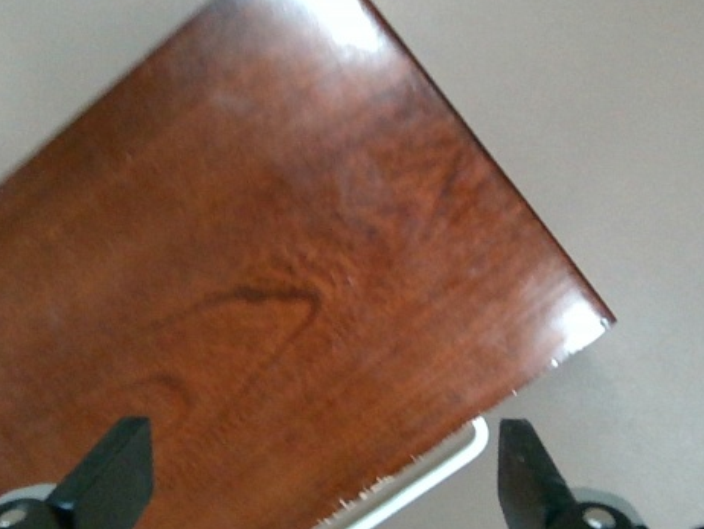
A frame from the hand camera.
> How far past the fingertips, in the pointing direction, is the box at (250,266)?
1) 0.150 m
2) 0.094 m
1
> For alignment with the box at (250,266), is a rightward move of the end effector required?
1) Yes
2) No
2
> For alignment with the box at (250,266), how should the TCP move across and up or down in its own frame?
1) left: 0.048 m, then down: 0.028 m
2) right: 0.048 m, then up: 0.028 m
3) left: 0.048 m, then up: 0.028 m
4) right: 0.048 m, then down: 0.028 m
3
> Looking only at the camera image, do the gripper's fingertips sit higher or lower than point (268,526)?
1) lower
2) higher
2
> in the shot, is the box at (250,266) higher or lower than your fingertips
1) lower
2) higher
2
